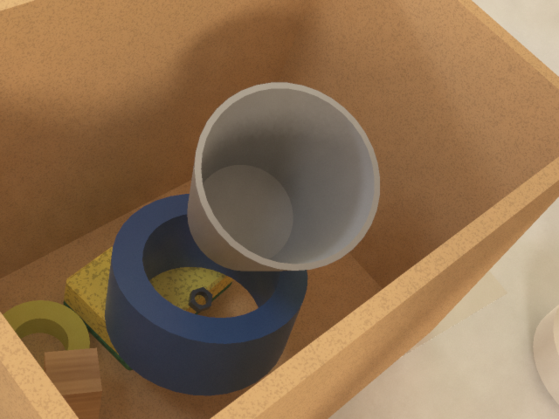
**Question:** Which is nearer to us in this shot, the cup at <281, 181> or pixel <320, 384>?
**Answer:** pixel <320, 384>

**Question:** Between the cube at <76, 380> and the cup at <281, 181>, what's the distance (millimeters)? No need to be exact. Just the number.
**Answer:** 155

**Question:** When you look at this picture and think about how far things are from the camera, which would you say is nearer, the nut at <203, 293> or the cube at <76, 380>?
**Answer:** cube

**Question:** camera to pixel <458, 268> distance pls
Report lengths in millimeters. No need to be exact. Just the number.
**Answer:** 341

**Question:** Distance from the nut at <203, 293> to pixel <109, 98> (millimeters)? No need to be exact. Just the number.
**Answer:** 133

**Question:** Camera-to-pixel <57, 198> range (millimeters)? No need to be exact. Just the number.
**Answer:** 461

**Question:** How far would I have to move to get from pixel <57, 198> to pixel <238, 211> in a straight line (millimeters)? No need to be exact. Just the number.
**Answer:** 109

**Question:** Tell me the distance between the camera and pixel <17, 195>. Report lengths in millimeters. No need to be exact. Just the number.
**Answer:** 430

